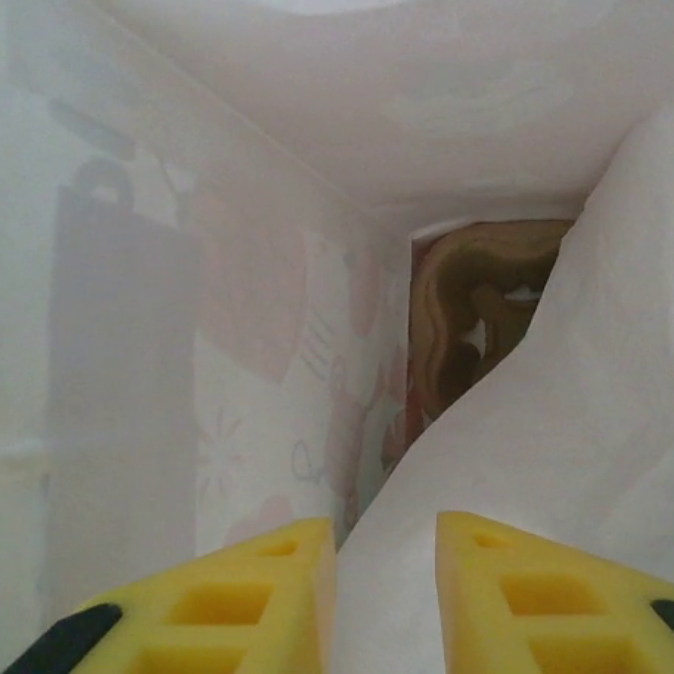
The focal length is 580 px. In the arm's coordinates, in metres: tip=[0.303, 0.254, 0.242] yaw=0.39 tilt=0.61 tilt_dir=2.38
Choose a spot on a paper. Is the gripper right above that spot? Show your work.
Paper: at (611, 440)
Where the gripper would land: (454, 473)
Gap right in the image ≈ 0.039 m
Gap up in the image ≈ 0.012 m
Image right, in the arm's axes = (cos(yaw), sin(yaw)) = (cos(0.39), sin(0.39)) = (0.925, 0.380)
Image up, in the arm's axes = (-sin(yaw), cos(yaw)) = (-0.380, 0.925)
Move = gap right × image right + gap up × image up = 0.039 × (0.925, 0.380) + 0.012 × (-0.380, 0.925) = (0.032, 0.026) m
Goal = tip + move = (0.303, 0.254) + (0.032, 0.026) = (0.335, 0.280) m
Distance to move = √(0.032² + 0.026²) = 0.041 m
Lined up (within 0.02 m)? 0.041 ≥ 0.02, so no
